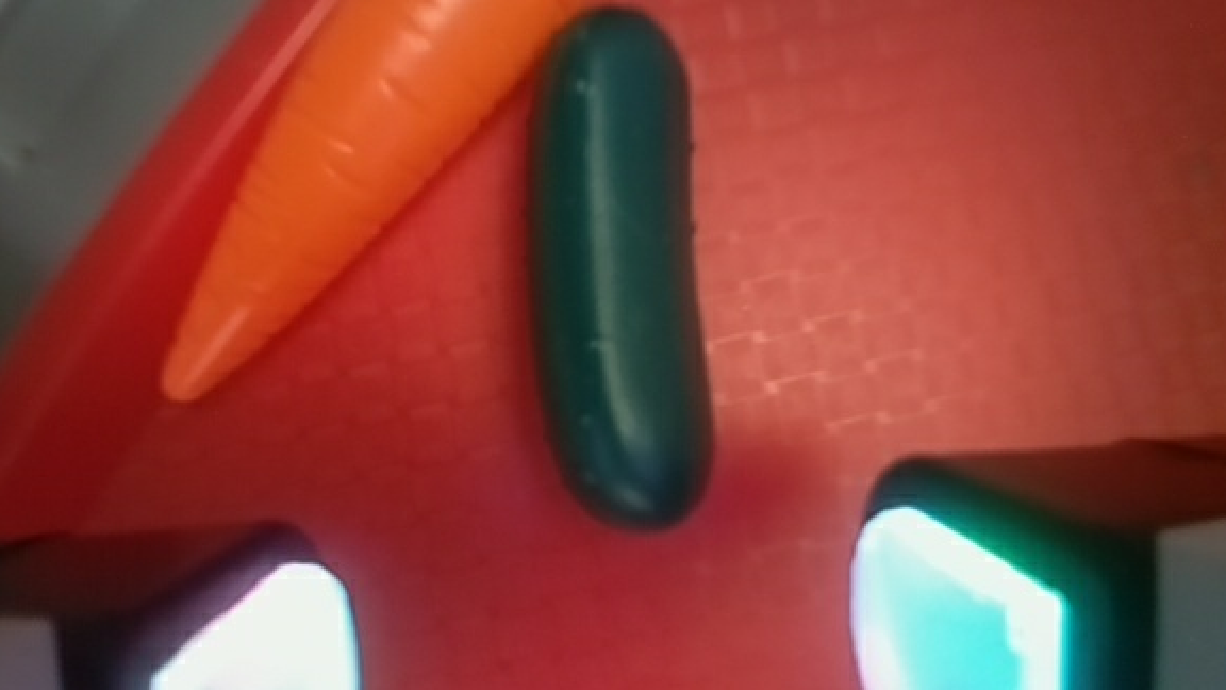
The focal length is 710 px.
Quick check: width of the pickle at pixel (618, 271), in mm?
About 22 mm, judging by the image.
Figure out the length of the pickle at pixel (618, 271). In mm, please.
I'd guess 71 mm.
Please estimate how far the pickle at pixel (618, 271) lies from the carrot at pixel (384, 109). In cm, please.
Approximately 4.0 cm.
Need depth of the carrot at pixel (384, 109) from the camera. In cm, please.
About 9.6 cm.
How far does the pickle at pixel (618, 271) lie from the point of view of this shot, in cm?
Estimated at 9.2 cm.
